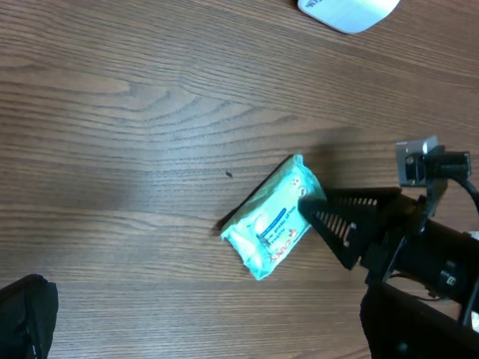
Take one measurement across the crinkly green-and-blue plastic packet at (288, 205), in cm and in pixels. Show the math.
Real size ≈ 11.9 cm
Edges: (241, 255), (316, 177)
Apparent size = √((316 − 241)² + (255 − 177)²) = 108 px
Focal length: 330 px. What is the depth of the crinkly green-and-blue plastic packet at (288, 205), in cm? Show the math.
Depth = focal length × real size / apparent size = 330 × 11.9 / 108 = 36.4 cm
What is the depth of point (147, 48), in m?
0.307
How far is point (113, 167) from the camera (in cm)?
30.7
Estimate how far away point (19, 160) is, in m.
0.280
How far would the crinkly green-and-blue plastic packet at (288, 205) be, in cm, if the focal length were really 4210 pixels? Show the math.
Depth = focal length × real size / apparent size = 4210 × 11.9 / 108 = 463.9 cm
